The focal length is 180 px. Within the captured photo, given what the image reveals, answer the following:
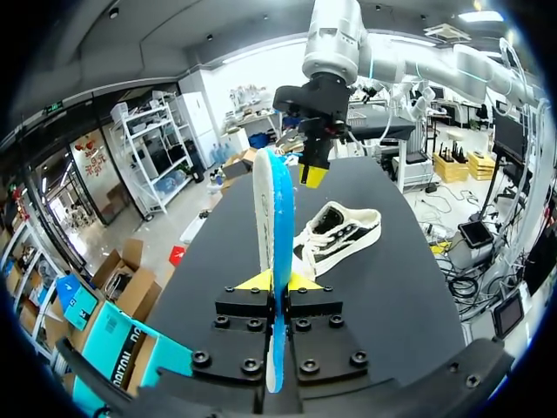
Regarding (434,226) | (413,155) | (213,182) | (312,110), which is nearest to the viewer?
(312,110)

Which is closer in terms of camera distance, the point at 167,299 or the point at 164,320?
the point at 164,320

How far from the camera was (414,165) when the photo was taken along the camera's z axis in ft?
4.777

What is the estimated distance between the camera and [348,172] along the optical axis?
68.3 cm

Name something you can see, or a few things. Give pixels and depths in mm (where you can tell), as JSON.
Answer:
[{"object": "blue insole", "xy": [271, 200]}, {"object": "shoe", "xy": [341, 233], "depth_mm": 354}]

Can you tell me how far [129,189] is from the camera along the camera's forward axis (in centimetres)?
236.0

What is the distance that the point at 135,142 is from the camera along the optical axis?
7.114 feet

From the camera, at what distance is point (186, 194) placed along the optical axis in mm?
3087

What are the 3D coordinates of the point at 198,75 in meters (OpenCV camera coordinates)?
(-2.011, -3.188, 3.402)

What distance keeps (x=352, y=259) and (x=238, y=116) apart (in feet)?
15.771

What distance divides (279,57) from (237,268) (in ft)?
16.425

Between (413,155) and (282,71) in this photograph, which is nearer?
(413,155)

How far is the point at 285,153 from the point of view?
146.6cm

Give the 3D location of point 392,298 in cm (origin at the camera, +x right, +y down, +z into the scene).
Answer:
(20.6, 17.3, 26.0)

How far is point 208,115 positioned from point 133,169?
7.834ft

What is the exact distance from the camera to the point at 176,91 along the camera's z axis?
357.4 centimetres

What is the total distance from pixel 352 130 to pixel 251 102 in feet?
13.052

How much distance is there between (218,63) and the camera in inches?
140.11
